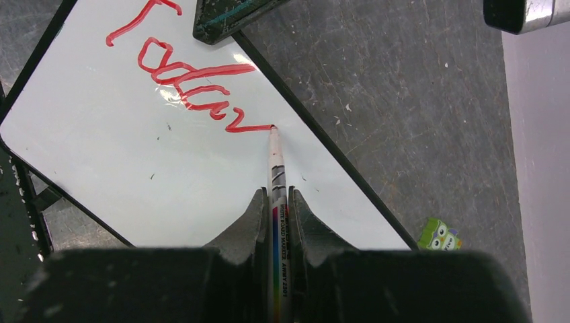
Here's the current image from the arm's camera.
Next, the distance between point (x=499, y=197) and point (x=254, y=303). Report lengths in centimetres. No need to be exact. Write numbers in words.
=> Sixty-one centimetres.
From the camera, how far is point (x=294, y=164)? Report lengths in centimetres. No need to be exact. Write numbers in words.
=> Twenty centimetres.
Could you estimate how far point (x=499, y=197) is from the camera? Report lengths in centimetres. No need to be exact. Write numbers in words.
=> Fifty-two centimetres.
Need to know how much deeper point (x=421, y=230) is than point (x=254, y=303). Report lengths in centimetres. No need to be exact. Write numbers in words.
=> Thirty-nine centimetres.
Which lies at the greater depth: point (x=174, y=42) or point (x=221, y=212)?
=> Point (x=221, y=212).
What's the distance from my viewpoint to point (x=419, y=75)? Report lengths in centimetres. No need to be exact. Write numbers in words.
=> Forty-four centimetres.
